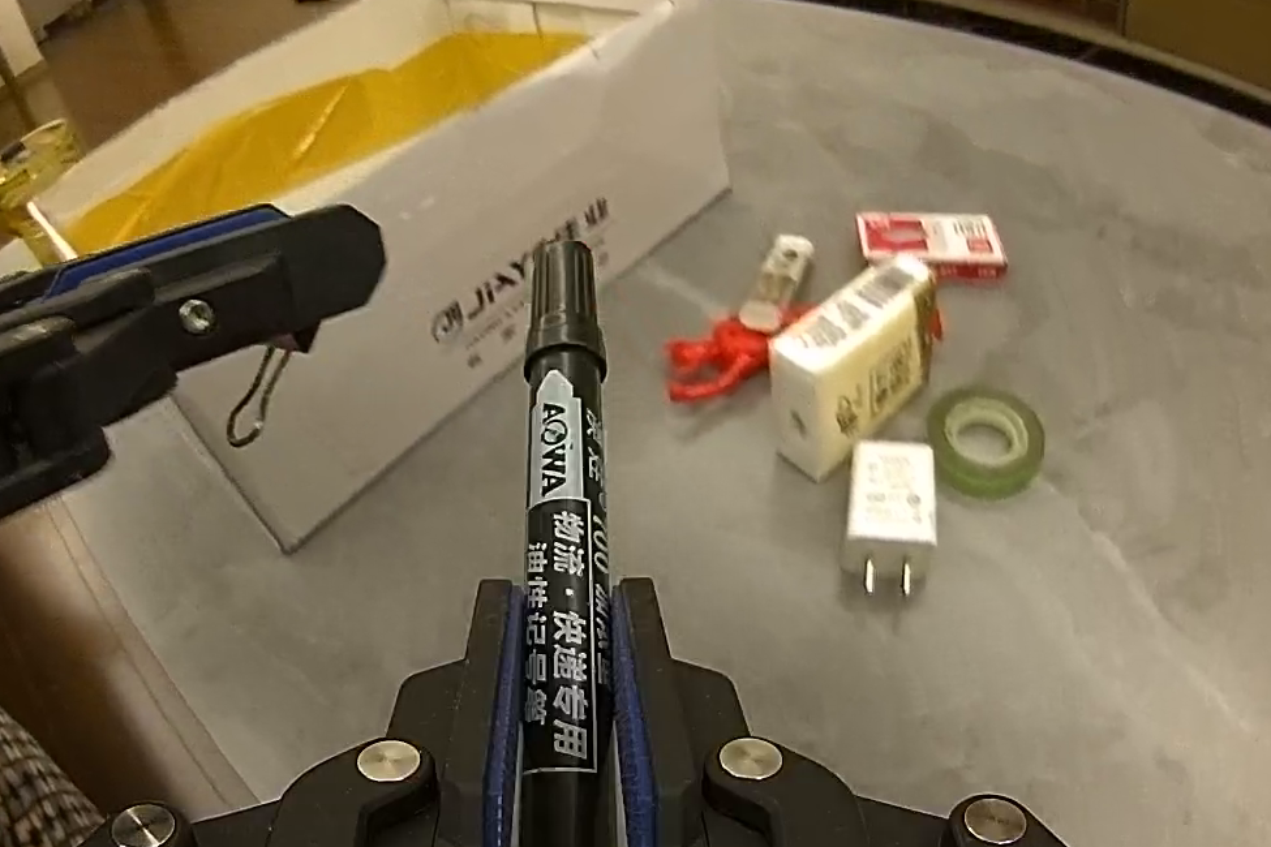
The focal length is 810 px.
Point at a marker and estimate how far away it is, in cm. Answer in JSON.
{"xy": [569, 817], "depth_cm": 9.3}
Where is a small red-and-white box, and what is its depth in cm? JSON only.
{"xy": [960, 246], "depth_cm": 33.3}
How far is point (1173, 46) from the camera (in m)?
1.012
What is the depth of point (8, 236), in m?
1.924
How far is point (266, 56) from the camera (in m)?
0.418
